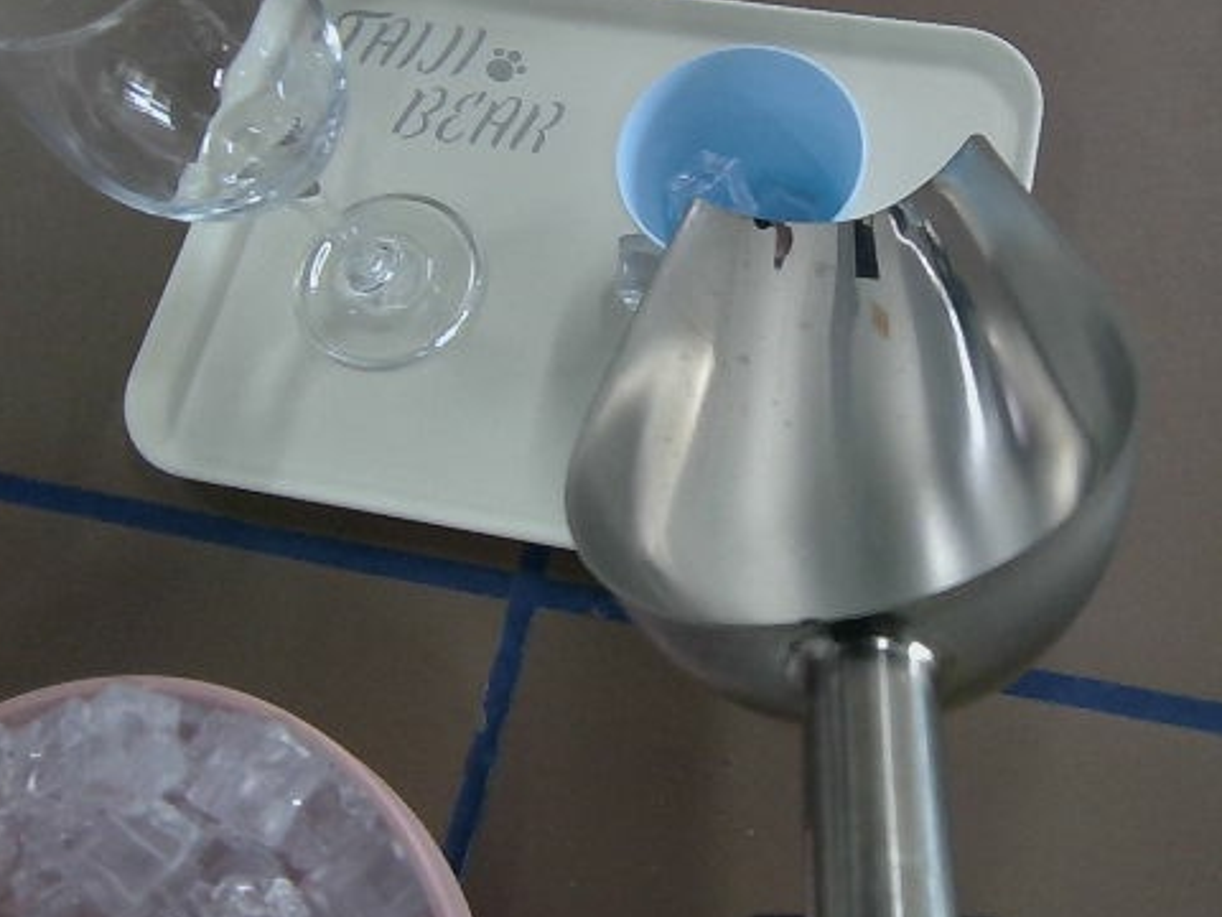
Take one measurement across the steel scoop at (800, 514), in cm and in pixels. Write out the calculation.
Actual span ≈ 7.5 cm
Opposite edges: (580, 433), (1072, 615)
Apparent span = √((1072 - 580)² + (615 - 433)²) = 525 px
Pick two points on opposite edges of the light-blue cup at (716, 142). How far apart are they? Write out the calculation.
Actual span ≈ 7.6 cm
Opposite edges: (617, 158), (861, 121)
Apparent span = √((861 - 617)² + (158 - 121)²) = 247 px
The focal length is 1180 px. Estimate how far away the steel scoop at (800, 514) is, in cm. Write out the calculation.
Distance from the camera = focal length × actual span / apparent span = 1180 × 7.5 / 525 = 16.9 cm
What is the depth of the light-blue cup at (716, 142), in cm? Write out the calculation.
Distance from the camera = focal length × actual span / apparent span = 1180 × 7.6 / 247 = 36.3 cm
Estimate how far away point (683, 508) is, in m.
0.161
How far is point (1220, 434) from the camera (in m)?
0.404
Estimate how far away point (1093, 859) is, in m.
0.360
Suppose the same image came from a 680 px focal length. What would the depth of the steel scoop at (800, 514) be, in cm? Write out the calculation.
Distance from the camera = focal length × actual span / apparent span = 680 × 7.5 / 525 = 9.7 cm
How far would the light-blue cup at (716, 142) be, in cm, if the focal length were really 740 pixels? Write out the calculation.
Distance from the camera = focal length × actual span / apparent span = 740 × 7.6 / 247 = 22.8 cm
